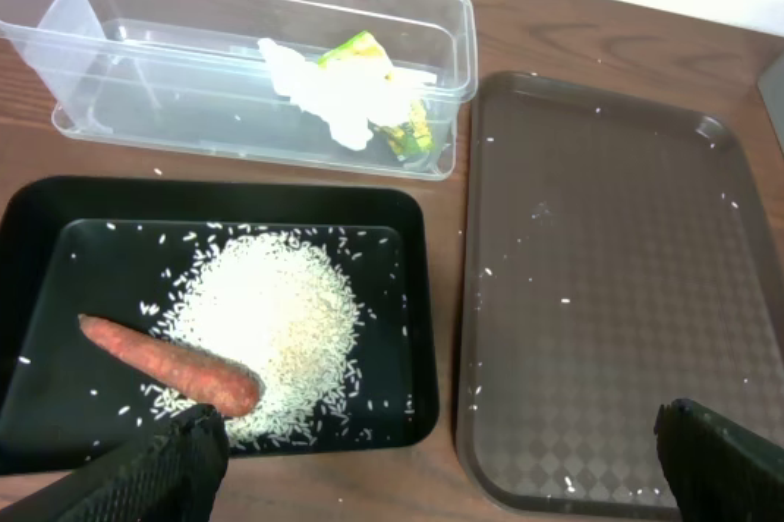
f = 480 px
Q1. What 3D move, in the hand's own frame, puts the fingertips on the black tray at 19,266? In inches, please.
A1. left by 10.8 in / down by 2.7 in / forward by 8.0 in

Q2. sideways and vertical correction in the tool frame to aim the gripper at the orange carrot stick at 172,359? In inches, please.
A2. left by 6.5 in / down by 4.5 in

